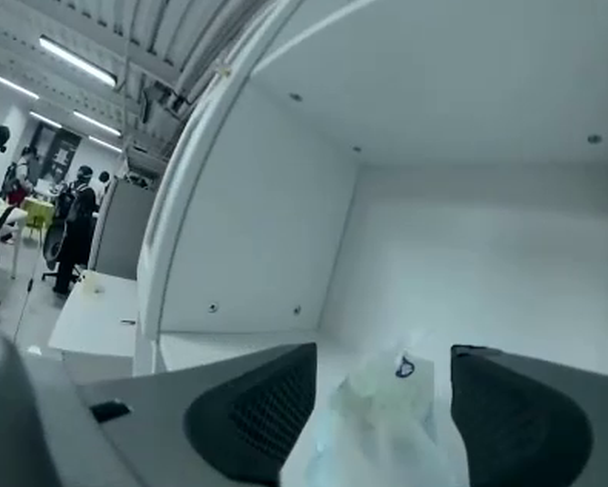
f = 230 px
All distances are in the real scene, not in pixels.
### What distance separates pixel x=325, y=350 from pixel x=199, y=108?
Looks like 0.474 meters.

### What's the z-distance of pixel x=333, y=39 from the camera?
Depth: 0.167 meters.

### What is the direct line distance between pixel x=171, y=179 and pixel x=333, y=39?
About 0.385 meters apart.

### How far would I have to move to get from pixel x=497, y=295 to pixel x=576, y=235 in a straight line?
Roughly 0.116 meters.

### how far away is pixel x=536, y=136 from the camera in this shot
Roughly 0.152 meters from the viewpoint.

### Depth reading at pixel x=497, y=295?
Maybe 0.197 meters.

